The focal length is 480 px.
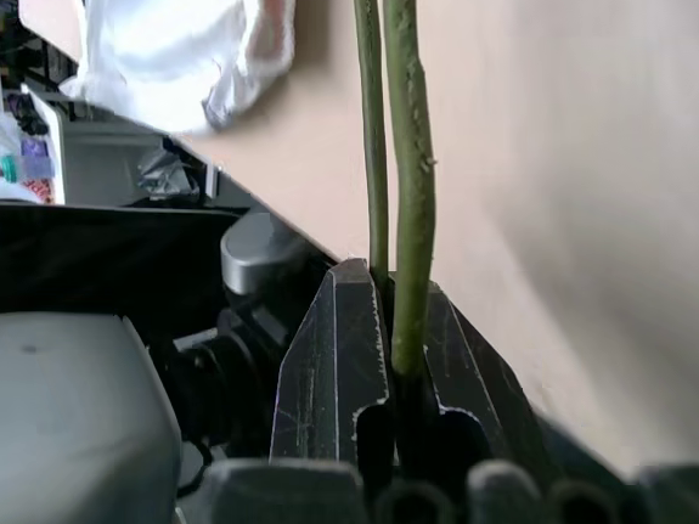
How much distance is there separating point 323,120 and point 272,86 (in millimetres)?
38

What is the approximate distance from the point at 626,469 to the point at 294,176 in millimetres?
151

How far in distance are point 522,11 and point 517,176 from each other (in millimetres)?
41

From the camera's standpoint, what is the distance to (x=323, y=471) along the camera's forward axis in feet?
0.16

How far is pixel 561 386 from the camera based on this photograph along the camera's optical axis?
128mm

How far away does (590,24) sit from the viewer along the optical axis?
0.11 meters

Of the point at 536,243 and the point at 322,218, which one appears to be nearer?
the point at 536,243

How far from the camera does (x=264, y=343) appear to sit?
0.34 meters

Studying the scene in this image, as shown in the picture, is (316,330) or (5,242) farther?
(5,242)

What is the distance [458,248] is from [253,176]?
120 millimetres

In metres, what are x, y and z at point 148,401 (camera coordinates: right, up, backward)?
(-0.113, -0.078, -0.267)

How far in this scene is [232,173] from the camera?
0.792 ft

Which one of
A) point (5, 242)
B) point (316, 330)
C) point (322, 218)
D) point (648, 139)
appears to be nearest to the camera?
point (316, 330)

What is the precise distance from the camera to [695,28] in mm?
94

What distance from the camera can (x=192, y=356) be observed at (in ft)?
1.03

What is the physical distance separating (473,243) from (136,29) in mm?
259

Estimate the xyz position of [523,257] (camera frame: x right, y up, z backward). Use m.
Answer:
(0.047, 0.001, -0.130)

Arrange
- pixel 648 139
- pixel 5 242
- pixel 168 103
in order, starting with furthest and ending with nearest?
pixel 5 242, pixel 168 103, pixel 648 139

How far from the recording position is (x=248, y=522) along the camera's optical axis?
45 mm

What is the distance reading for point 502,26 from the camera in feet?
0.40

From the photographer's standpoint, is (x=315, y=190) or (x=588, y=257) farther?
(x=315, y=190)

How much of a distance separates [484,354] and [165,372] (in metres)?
0.27

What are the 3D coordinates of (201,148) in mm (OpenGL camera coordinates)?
(-83, 63, -263)
